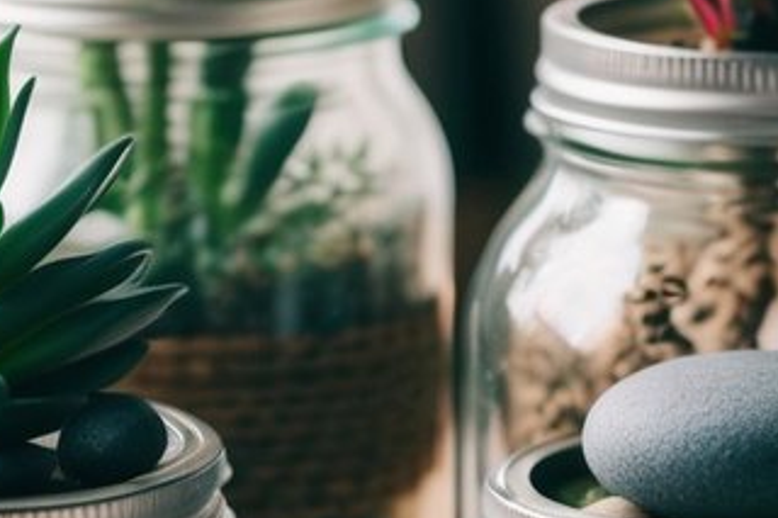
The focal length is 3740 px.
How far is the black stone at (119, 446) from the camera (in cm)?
70.2
